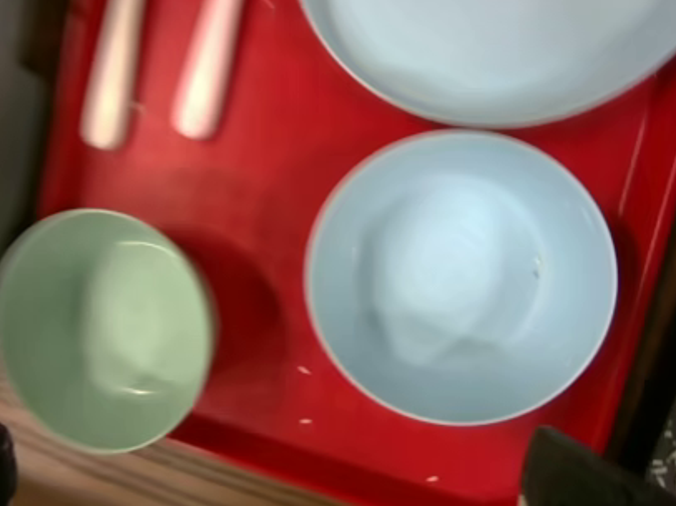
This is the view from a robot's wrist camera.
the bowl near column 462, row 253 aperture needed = 12 cm
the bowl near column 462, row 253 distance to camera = 26 cm
